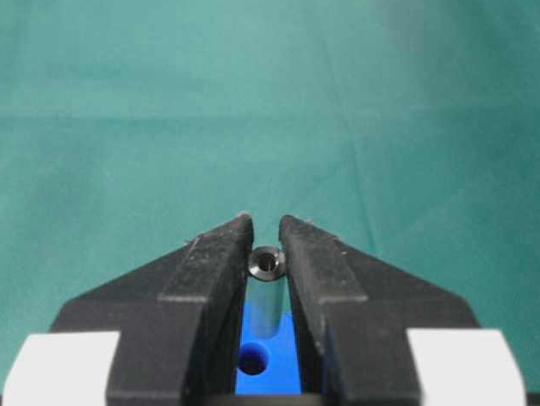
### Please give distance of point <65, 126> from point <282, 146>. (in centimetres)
~13.2 cm

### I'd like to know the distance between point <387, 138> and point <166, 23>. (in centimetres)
The distance is about 17.6 cm.

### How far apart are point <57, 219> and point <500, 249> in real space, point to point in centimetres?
About 25.2 cm apart.

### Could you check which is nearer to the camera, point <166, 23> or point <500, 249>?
Should be point <500, 249>.

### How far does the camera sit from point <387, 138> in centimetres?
Its depth is about 36.3 cm.

